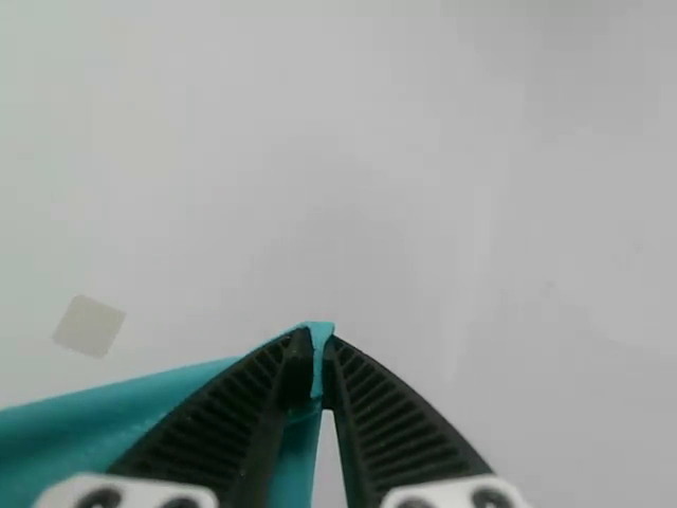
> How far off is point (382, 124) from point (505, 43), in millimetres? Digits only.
155
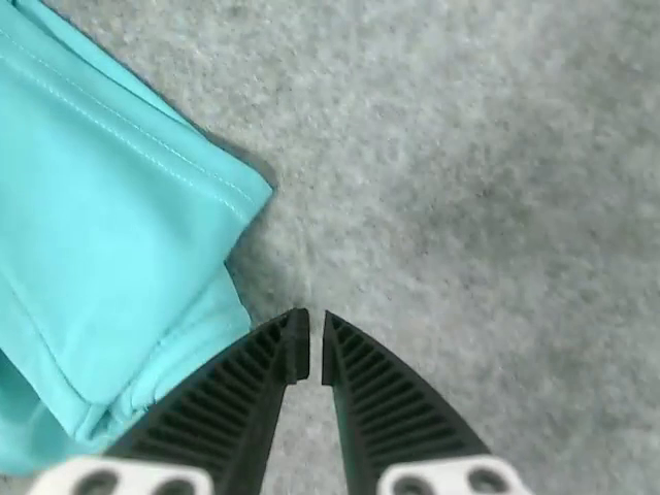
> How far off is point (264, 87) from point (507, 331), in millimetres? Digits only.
135
